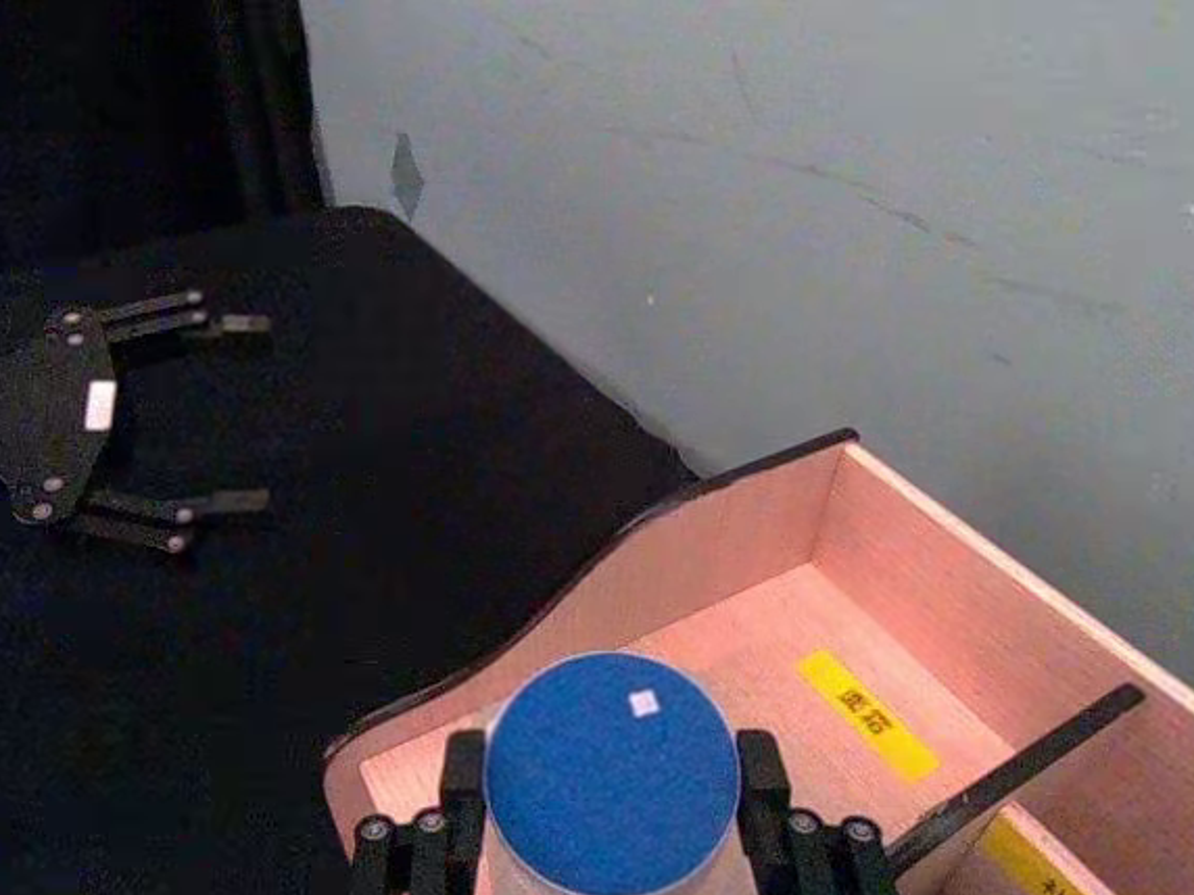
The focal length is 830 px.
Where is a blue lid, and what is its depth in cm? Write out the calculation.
Position in the image: (612, 772)
Opposite edges: (485, 777), (737, 777)
Size in the image = 737 - 485 = 252 px
Physical size ≈ 4.6 cm
Distance from the camera = focal length * physical size / size in the image = 830 * 4.6 / 252 = 15.2 cm
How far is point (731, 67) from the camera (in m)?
0.35
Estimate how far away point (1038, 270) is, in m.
0.27
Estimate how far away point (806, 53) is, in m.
0.32
